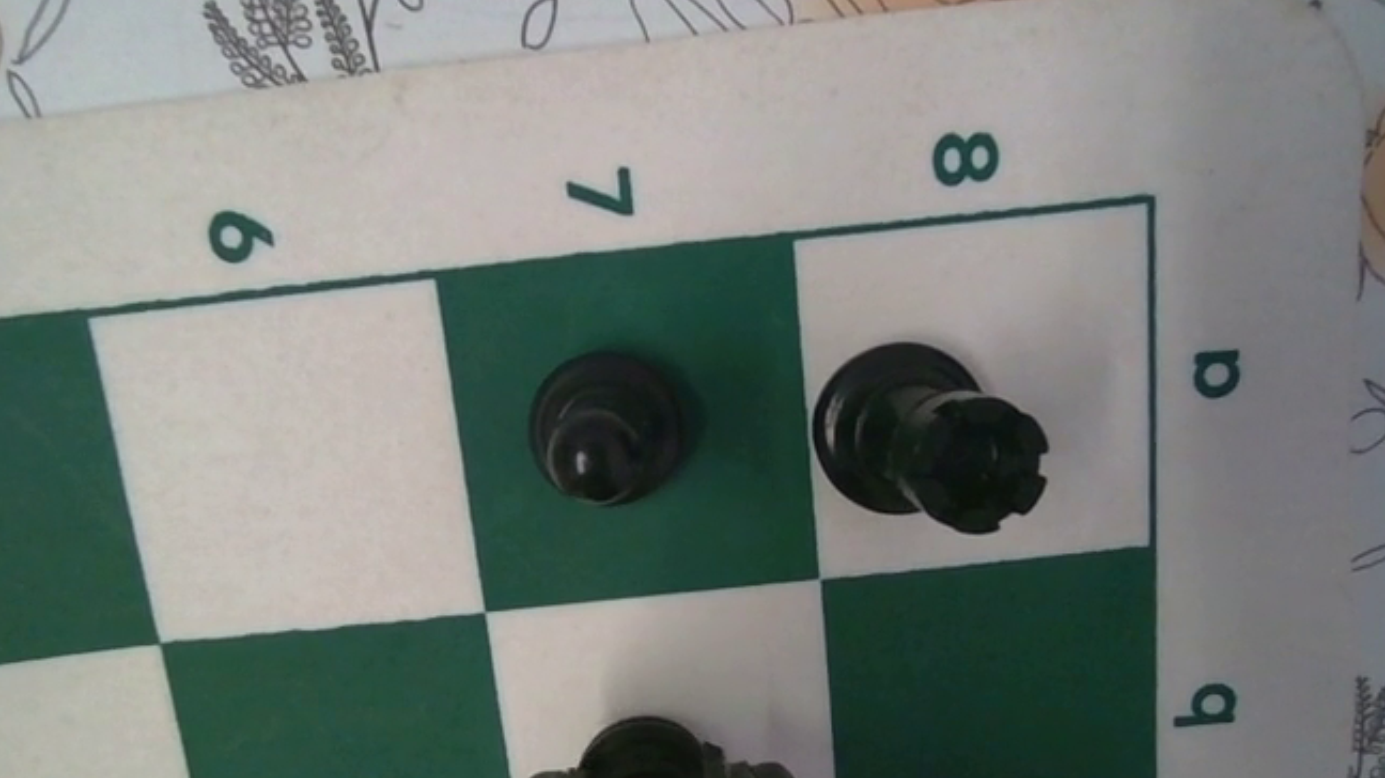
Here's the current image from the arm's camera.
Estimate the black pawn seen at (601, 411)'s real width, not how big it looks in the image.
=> About 1.5 cm across.
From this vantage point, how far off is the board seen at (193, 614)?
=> I'd say 10.2 cm.
